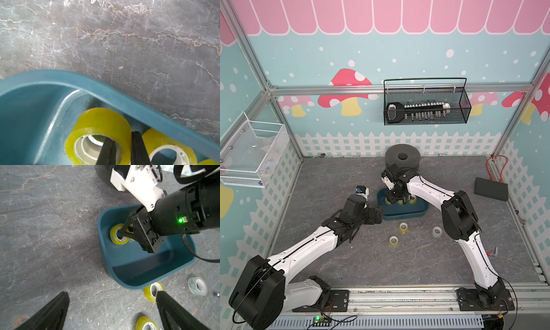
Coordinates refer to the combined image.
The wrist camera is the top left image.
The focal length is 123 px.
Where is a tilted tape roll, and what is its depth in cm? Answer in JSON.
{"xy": [101, 119], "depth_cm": 8.5}
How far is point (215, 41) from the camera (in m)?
0.113
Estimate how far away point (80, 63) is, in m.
0.118
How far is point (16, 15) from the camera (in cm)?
11.7
